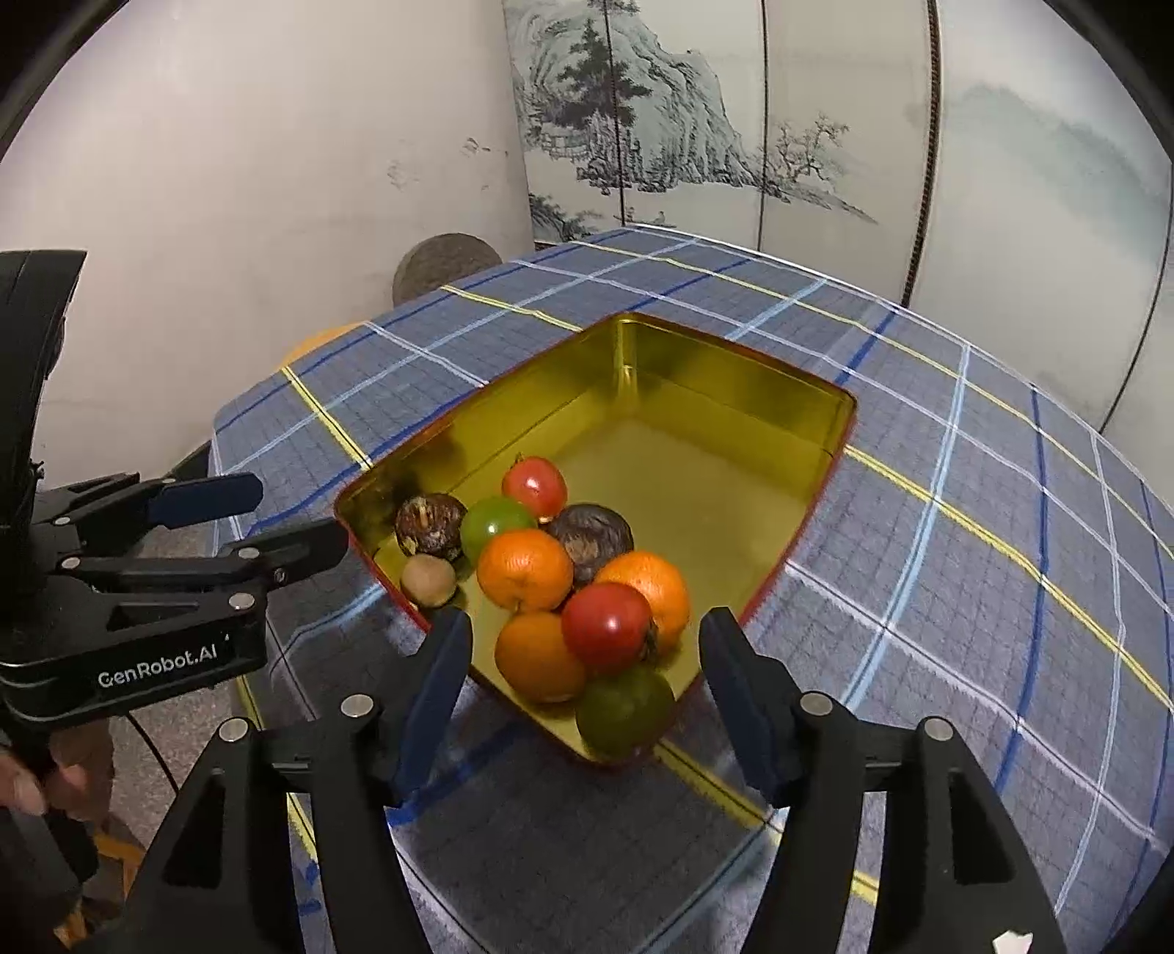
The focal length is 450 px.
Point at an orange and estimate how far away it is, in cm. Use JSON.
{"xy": [523, 568], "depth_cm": 16.7}
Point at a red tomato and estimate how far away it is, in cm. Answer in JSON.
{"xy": [605, 617], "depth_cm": 14.1}
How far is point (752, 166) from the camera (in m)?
0.858
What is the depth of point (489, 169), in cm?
138.2
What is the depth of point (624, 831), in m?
0.134
